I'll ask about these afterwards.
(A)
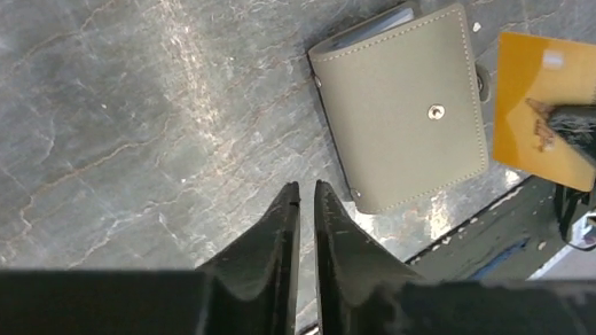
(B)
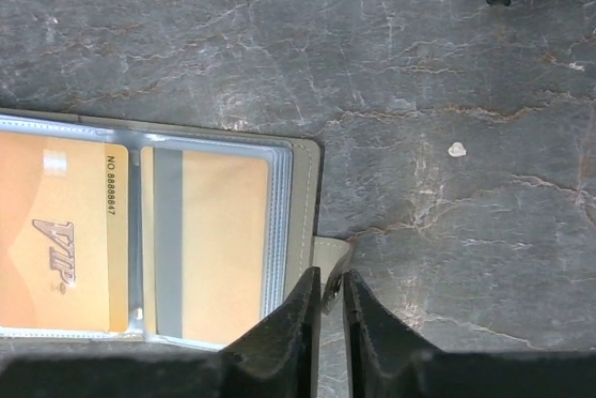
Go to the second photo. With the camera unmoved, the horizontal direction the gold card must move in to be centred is right.
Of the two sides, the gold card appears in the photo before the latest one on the right.
